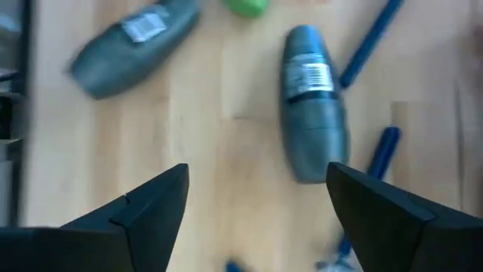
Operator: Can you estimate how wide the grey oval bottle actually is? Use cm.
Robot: 4.1 centimetres
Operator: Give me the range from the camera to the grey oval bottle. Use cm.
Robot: 15.4 centimetres
